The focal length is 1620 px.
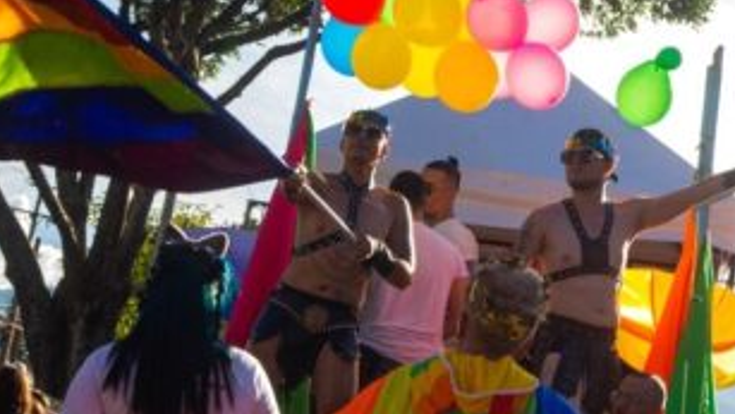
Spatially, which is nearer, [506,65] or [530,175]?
[506,65]

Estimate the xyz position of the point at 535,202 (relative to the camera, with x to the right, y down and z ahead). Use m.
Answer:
(1.32, -0.04, 12.70)

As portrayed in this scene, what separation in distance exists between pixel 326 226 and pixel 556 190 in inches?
228

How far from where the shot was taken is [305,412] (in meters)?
6.98

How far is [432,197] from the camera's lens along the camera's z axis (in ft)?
28.8

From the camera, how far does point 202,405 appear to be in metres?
4.53

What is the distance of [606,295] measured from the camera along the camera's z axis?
7.11 m

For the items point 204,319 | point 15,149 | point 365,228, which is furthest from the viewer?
point 365,228

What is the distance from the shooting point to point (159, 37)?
16.0m

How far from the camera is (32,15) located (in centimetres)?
579

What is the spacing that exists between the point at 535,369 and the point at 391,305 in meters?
0.78

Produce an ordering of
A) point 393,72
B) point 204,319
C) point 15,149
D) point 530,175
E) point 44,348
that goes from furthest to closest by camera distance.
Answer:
point 44,348, point 530,175, point 393,72, point 15,149, point 204,319

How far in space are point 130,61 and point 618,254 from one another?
251cm

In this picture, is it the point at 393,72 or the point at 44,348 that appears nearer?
the point at 393,72

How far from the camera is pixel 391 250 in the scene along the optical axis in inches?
280

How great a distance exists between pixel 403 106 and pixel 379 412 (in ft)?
31.1

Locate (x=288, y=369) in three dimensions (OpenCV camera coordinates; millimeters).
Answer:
(-340, 703, 7028)

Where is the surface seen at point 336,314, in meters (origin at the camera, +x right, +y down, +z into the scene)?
(-0.13, 0.47, 7.08)

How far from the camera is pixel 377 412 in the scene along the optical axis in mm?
4343

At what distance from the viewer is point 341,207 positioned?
23.2 ft

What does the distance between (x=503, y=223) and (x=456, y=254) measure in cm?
504

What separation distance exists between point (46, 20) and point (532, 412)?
2476 millimetres
